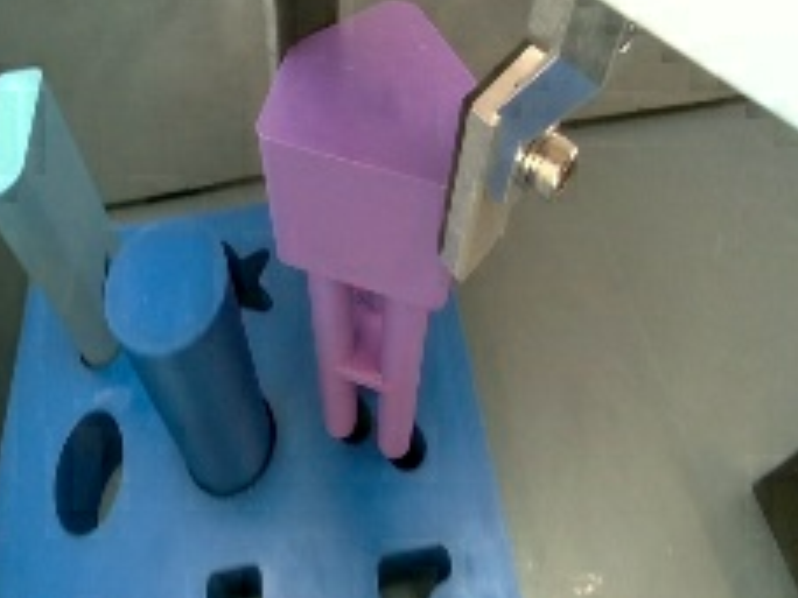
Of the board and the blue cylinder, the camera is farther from the board.
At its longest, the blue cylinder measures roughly 4.0 in.
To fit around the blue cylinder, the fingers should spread 1.5 in.
